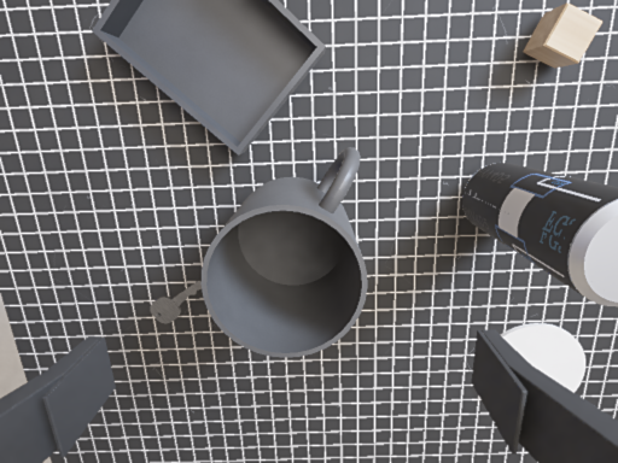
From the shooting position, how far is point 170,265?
12.27 inches

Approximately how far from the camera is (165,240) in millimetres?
305

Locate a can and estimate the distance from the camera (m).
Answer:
[551,223], 0.185 m

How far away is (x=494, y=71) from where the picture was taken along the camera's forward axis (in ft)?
0.88

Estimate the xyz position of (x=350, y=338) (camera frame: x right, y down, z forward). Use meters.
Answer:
(0.036, 0.093, 0.330)

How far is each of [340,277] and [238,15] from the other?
19.5 centimetres

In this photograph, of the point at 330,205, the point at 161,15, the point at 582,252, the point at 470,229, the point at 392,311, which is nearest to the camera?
the point at 582,252

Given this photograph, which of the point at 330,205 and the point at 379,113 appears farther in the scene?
the point at 379,113

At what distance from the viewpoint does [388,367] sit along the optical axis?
1.111 ft

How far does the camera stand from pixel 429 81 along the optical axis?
27.0cm

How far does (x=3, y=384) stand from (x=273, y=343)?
1.65 metres

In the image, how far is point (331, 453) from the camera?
1.204 ft

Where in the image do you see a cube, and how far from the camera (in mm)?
(563, 36), 238 mm

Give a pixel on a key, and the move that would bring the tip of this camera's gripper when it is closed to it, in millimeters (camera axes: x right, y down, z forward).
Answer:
(172, 304), offset (-110, 23, 205)

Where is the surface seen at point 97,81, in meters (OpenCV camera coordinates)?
(-0.152, -0.108, 0.271)

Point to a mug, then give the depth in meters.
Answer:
[289,265], 0.307 meters

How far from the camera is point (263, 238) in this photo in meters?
0.30

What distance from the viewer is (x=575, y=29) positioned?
23.7cm

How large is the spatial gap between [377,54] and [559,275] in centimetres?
18.2

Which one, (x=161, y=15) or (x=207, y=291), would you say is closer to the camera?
(x=207, y=291)

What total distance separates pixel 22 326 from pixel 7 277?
0.149ft

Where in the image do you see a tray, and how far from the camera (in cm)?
(216,57), 26.4 cm
